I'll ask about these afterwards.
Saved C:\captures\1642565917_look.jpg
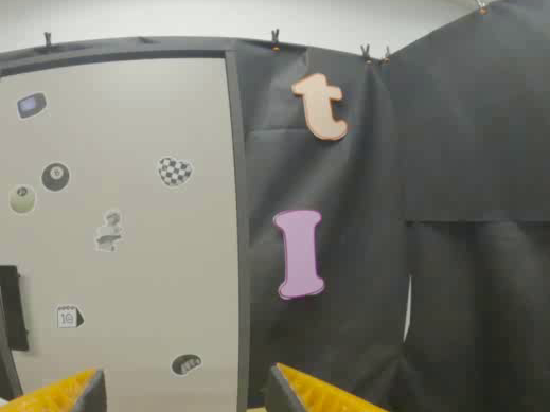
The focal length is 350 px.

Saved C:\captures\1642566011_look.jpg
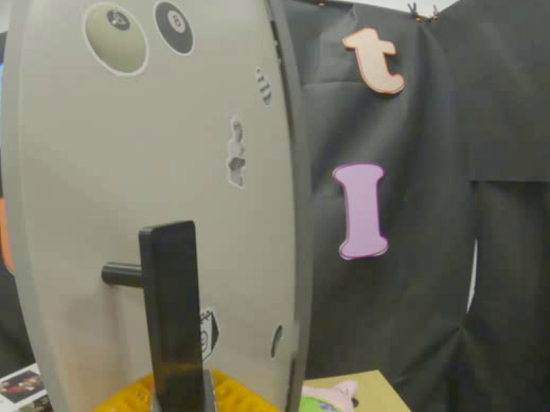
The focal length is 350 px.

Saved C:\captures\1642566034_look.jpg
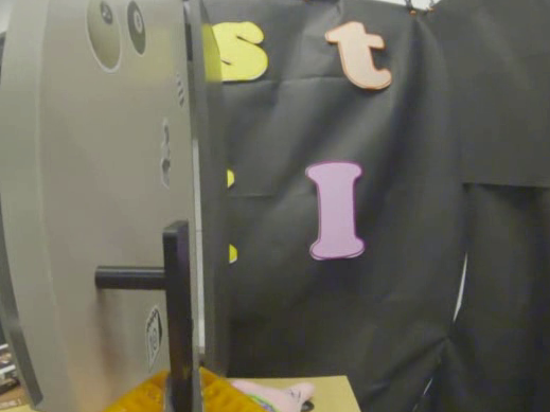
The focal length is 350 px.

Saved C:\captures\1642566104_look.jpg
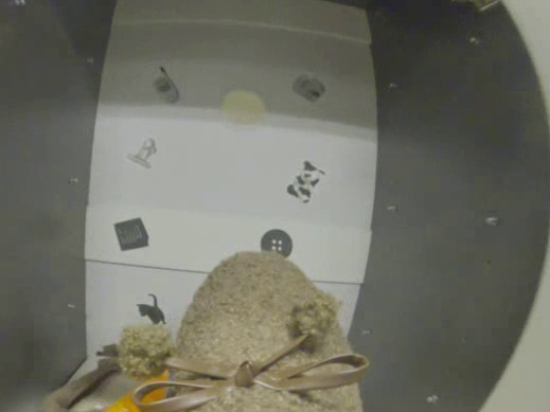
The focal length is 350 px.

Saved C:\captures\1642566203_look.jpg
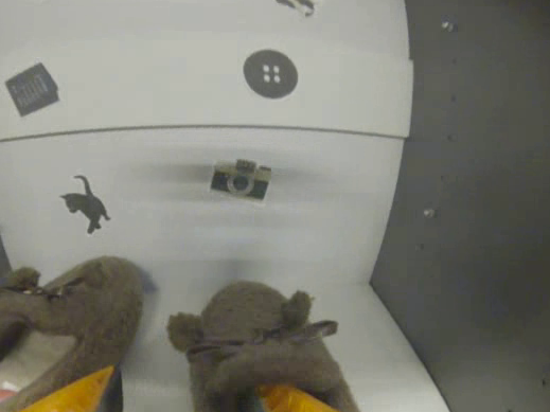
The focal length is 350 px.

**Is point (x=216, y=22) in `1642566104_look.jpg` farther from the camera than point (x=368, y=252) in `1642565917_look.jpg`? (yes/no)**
no

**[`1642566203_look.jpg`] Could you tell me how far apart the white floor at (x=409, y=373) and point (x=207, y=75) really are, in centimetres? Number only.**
29.6

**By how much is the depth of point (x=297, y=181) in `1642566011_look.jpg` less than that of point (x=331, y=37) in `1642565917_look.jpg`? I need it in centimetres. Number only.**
75.7

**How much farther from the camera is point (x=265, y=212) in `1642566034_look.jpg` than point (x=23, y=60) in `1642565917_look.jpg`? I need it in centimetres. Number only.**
53.3

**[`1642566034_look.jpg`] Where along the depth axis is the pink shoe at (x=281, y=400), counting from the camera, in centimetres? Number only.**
61.0

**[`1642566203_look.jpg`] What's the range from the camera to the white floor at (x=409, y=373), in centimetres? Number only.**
23.4

